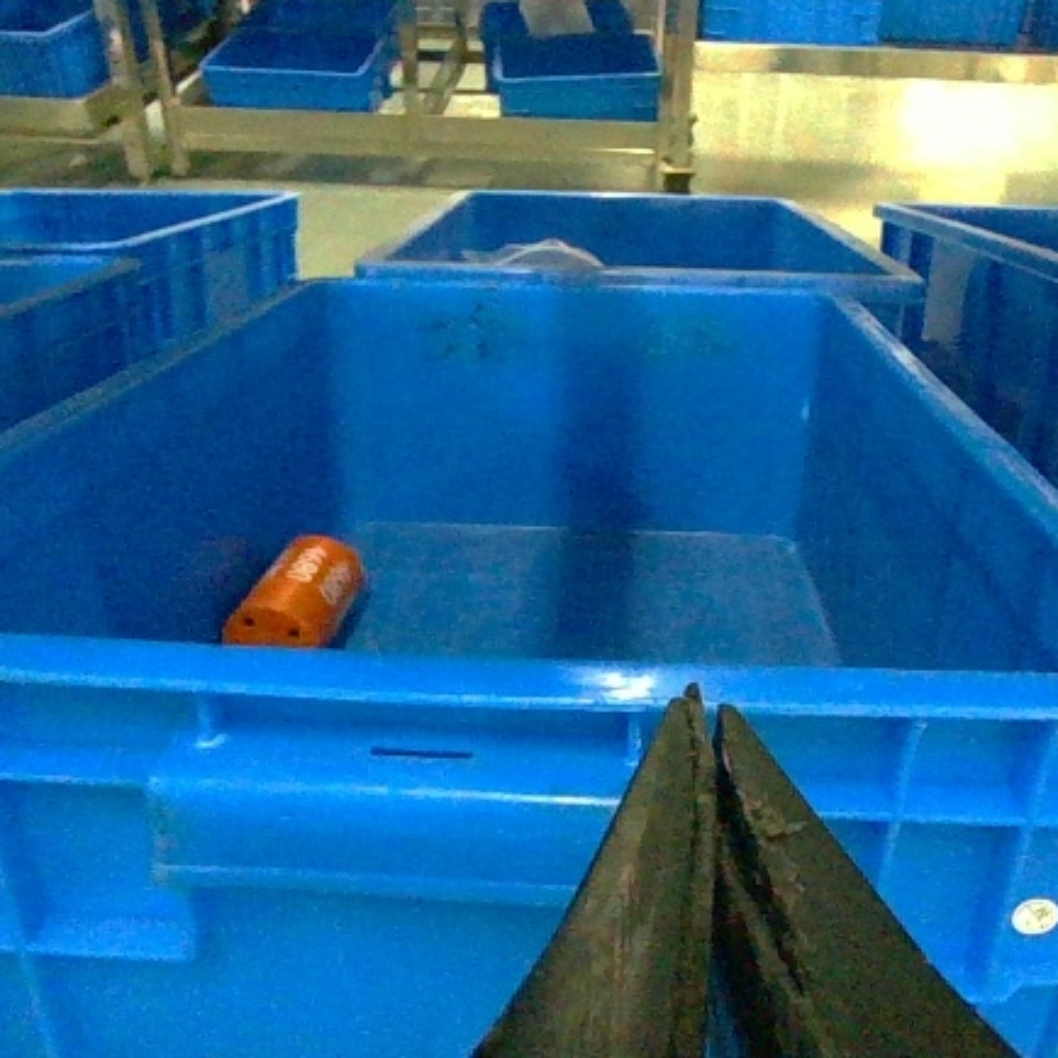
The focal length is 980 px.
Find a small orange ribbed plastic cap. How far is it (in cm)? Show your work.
Position in the image: (296, 591)
Edge pixels: (261, 574), (337, 635)
Span in pixels = sqrt((337 - 261)^2 + (635 - 574)^2) = 97 px
True span: about 4.8 cm
Distance = focal length * true span / span in pixels = 980 * 4.8 / 97 = 48.5 cm
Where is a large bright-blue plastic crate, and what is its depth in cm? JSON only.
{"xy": [520, 717], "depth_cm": 18.6}
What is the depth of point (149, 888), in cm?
21.4
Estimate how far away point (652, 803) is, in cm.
8.3
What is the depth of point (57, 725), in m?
0.197
